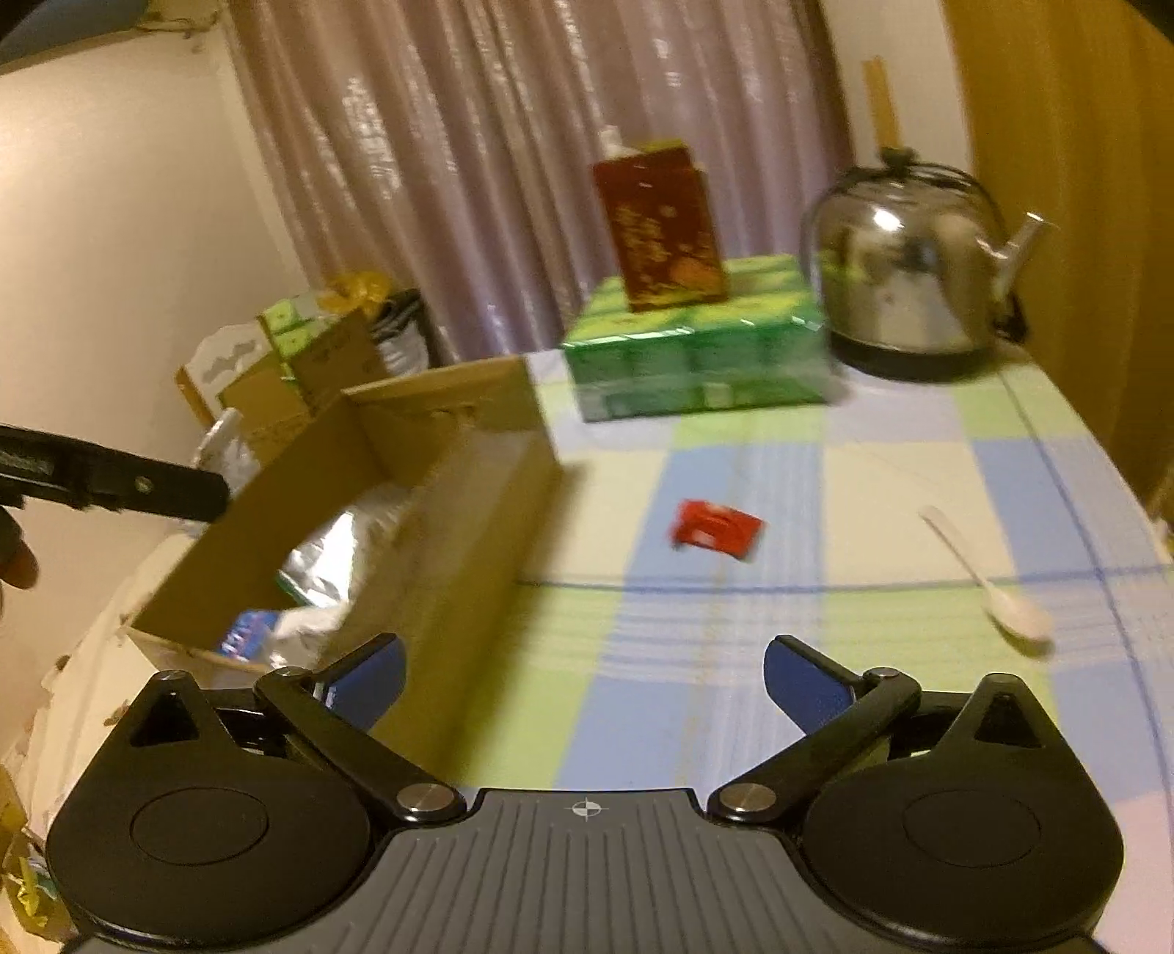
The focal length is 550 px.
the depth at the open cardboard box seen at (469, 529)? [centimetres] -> ~36.1cm.
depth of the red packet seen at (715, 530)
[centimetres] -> ~39.6cm.
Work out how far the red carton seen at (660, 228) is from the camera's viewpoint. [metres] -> ~0.490m.
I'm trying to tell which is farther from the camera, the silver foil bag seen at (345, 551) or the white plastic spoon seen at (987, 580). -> The silver foil bag.
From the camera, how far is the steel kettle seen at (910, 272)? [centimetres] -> ~45.8cm.
